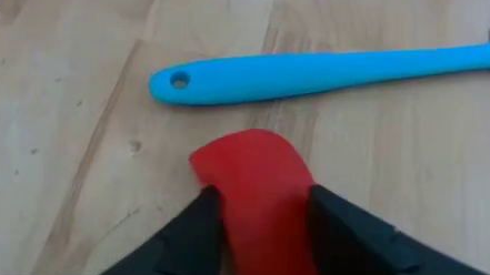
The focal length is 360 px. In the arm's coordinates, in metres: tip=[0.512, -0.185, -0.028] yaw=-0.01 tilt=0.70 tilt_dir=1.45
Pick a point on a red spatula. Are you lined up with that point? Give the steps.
Red spatula: pixel (259, 200)
Going straight down, the gripper lands at: (259, 199)
Offset right in the picture ≈ -0.002 m
Offset up in the picture ≈ -0.002 m
Picture right, in the arm's axes = (cos(yaw), sin(yaw)) = (cos(-0.01), sin(-0.01)) = (1.000, -0.010)
Picture up, in the arm's axes = (-sin(yaw), cos(yaw)) = (0.010, 1.000)
Move = offset right × picture right + offset up × picture up = -0.002 × (1.000, -0.010) + (-0.002) × (0.010, 1.000) = (-0.002, -0.002) m
Goal = tip + move = (0.512, -0.185) + (-0.002, -0.002) = (0.510, -0.187) m
Distance to move = √((-0.002)² + (-0.002)²) = 0.003 m
Lined up (within 0.02 m)? 0.003 < 0.02, so yes
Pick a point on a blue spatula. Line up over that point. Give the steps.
Blue spatula: pixel (346, 67)
Going straight down, the gripper lands at: (259, 199)
Offset right in the picture ≈ 0.026 m
Offset up in the picture ≈ 0.038 m
Picture right, in the arm's axes = (cos(yaw), sin(yaw)) = (cos(-0.01), sin(-0.01)) = (1.000, -0.010)
Picture up, in the arm's axes = (-sin(yaw), cos(yaw)) = (0.010, 1.000)
Move = offset right × picture right + offset up × picture up = 0.026 × (1.000, -0.010) + 0.038 × (0.010, 1.000) = (0.026, 0.038) m
Goal = tip + move = (0.512, -0.185) + (0.026, 0.038) = (0.538, -0.147) m
Distance to move = √(0.026² + 0.038²) = 0.046 m
Lined up before moving (within 0.02 m)? 0.046 ≥ 0.02, so no
